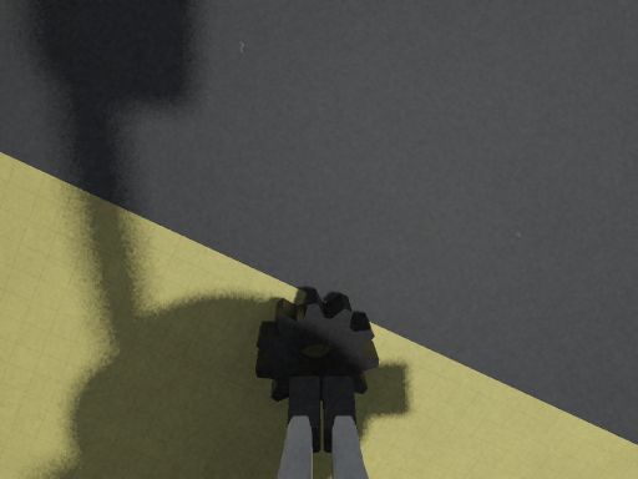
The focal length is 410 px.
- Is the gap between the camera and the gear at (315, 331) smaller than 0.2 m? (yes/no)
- Yes
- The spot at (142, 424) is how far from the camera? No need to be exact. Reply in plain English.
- Close to 0.15 m.
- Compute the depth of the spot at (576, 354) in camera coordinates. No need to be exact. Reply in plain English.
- Approximately 0.15 m.
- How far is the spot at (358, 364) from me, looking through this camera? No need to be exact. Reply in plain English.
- 0.13 m, roughly.
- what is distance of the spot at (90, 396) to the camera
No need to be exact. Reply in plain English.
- Approximately 0.14 m.
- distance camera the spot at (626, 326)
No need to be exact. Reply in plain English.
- Maybe 0.15 m.
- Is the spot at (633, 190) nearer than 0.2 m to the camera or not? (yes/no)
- Yes
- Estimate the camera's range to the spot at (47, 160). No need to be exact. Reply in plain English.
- Looks like 0.12 m.
